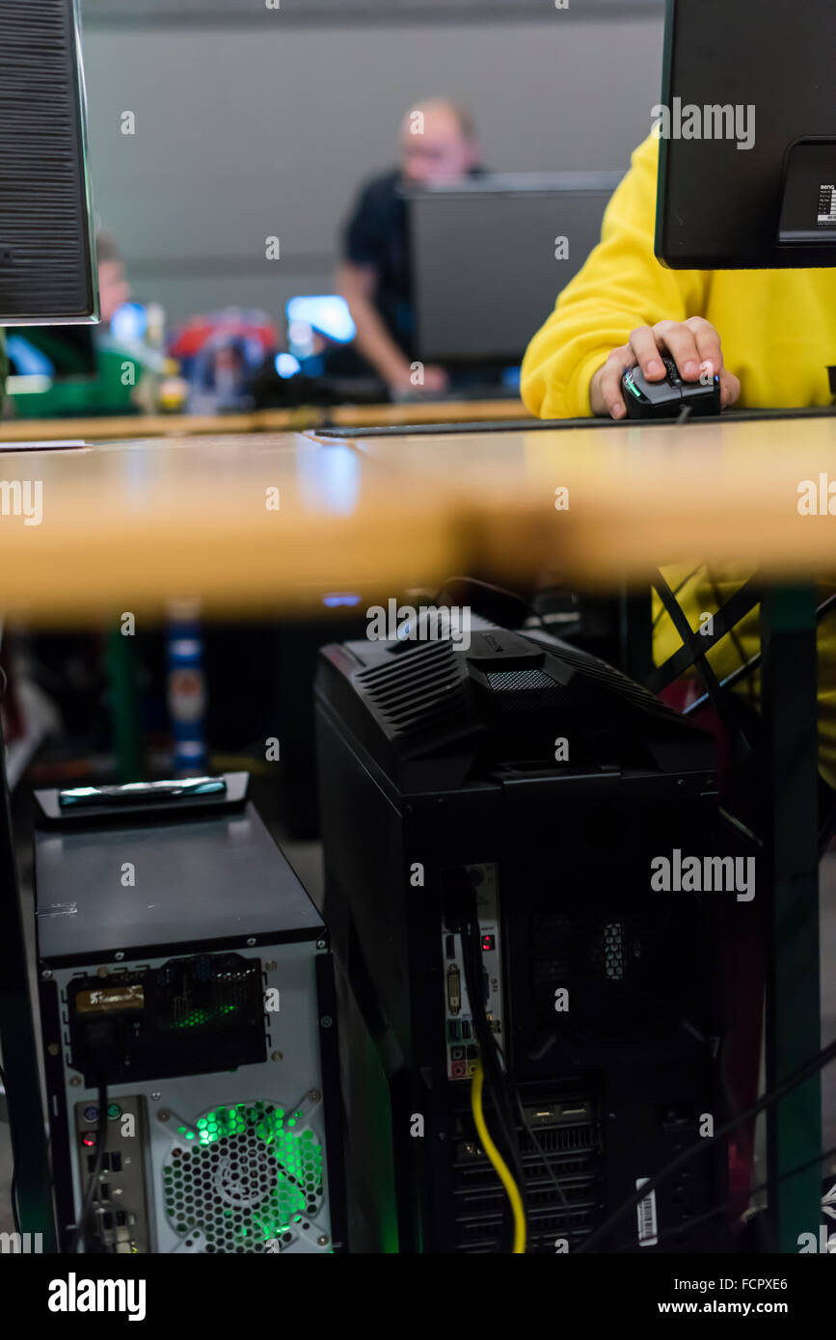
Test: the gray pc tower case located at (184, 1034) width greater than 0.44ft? Yes
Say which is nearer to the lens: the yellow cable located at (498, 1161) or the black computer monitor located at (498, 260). The yellow cable
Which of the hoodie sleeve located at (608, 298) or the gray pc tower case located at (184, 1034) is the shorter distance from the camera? The gray pc tower case
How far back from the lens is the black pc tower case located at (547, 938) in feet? 4.6ft
